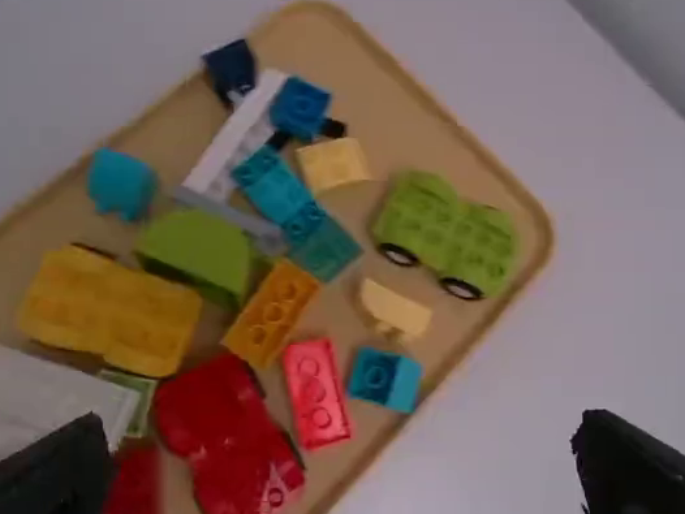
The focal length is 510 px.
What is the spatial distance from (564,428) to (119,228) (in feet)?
1.080

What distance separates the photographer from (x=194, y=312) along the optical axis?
30.4 cm

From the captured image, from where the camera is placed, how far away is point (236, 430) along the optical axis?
289 mm

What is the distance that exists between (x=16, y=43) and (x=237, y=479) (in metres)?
0.326

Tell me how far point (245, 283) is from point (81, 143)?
16.6 centimetres

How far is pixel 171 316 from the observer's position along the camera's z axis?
0.982 feet

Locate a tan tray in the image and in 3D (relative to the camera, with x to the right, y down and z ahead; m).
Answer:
(410, 121), at (0.051, -0.101, 0.378)

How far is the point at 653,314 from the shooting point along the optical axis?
1.247 feet

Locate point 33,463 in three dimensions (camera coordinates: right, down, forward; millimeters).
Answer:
(-45, 30, 73)

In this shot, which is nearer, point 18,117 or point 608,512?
point 608,512

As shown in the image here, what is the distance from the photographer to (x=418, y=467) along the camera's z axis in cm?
32.9

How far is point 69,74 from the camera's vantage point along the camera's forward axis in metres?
0.349

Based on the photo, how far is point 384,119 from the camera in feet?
1.230

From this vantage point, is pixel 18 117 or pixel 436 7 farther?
pixel 436 7

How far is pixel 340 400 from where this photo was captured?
1.035 feet

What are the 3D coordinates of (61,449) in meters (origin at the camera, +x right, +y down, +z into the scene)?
(-0.044, 0.030, 0.079)

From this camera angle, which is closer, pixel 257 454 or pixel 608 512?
pixel 608 512

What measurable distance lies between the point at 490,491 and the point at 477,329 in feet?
0.347
